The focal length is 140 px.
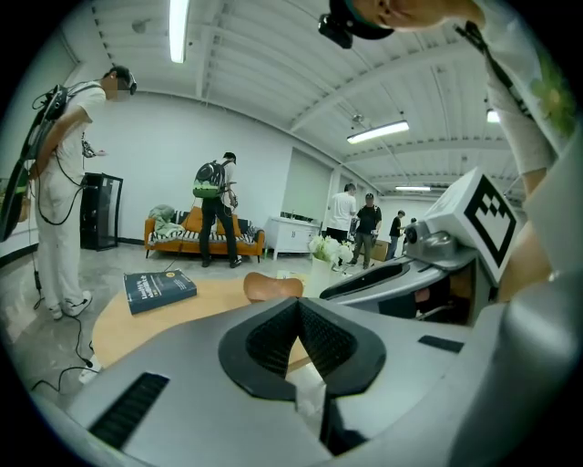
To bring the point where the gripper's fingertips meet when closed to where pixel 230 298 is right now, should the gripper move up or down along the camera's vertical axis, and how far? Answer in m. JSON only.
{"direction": "down", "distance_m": 0.209}

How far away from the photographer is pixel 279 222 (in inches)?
98.41

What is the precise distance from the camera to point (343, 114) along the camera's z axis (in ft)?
6.285

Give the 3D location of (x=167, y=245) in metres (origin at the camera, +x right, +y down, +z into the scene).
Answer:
(-1.594, 0.172, 1.346)

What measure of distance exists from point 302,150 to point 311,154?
0.291 meters

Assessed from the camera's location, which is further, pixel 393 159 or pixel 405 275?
pixel 393 159

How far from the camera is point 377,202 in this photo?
16.478 ft

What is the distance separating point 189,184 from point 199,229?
881 millimetres

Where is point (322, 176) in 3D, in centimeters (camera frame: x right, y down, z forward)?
(78.3, -155.1, 363.5)

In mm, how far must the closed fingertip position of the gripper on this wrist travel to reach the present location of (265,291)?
472

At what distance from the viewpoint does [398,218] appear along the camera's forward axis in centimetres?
375.1

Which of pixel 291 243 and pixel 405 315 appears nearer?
pixel 405 315

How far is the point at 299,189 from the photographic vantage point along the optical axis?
327.4 centimetres

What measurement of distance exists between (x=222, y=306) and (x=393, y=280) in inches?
20.67

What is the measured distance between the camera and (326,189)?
3789 mm

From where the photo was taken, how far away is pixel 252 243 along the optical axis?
6.728ft

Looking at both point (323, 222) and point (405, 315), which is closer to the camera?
point (405, 315)

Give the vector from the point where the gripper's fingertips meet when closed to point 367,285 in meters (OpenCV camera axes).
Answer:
(0.072, 0.005, 0.026)

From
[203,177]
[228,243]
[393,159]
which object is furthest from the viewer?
[393,159]

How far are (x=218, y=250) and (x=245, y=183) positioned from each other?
1.404m

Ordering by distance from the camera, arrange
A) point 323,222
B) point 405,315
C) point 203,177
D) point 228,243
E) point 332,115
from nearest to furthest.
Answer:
1. point 405,315
2. point 203,177
3. point 228,243
4. point 332,115
5. point 323,222

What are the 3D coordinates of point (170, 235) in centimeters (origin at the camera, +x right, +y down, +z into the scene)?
(-155.9, 4.7, 138.1)

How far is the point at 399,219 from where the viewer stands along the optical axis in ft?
12.256

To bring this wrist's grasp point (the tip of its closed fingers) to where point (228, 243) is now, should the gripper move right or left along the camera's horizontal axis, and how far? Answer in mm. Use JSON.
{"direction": "left", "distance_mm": 875}

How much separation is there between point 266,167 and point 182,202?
1.723 meters

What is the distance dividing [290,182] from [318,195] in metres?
0.952

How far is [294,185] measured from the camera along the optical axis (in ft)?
10.435
